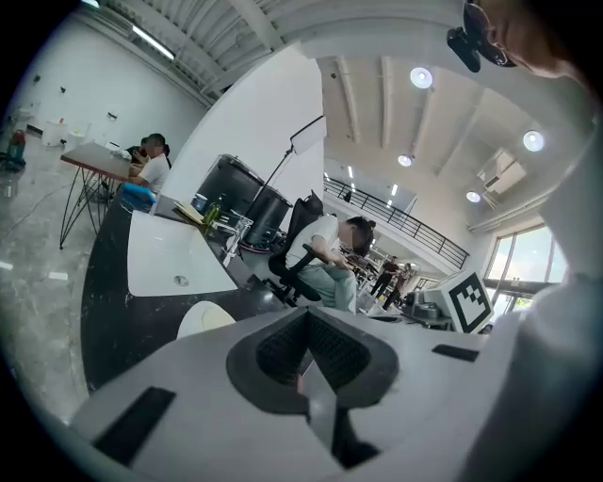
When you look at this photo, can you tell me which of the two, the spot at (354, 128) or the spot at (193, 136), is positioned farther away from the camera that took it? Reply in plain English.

Of the spot at (354, 128) and the spot at (193, 136), the camera is farther from the spot at (354, 128).

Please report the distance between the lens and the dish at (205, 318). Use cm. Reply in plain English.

The dish at (205, 318) is at a depth of 18.2 cm.

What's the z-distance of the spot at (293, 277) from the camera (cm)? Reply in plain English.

The camera is separated from the spot at (293, 277) by 114.9 cm.

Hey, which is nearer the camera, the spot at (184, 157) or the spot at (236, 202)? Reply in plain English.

Out of the spot at (184, 157) and the spot at (236, 202), closest to the camera is the spot at (184, 157).

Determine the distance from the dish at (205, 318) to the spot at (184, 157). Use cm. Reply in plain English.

A straight line from the dish at (205, 318) to the spot at (184, 157) would be 123.6 cm long.

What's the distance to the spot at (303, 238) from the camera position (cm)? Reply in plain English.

Seen from the camera, the spot at (303, 238) lies at a depth of 117.9 cm.

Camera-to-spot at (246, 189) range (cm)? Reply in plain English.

In this image, the depth of the spot at (246, 189) is roughly 152.6 cm.

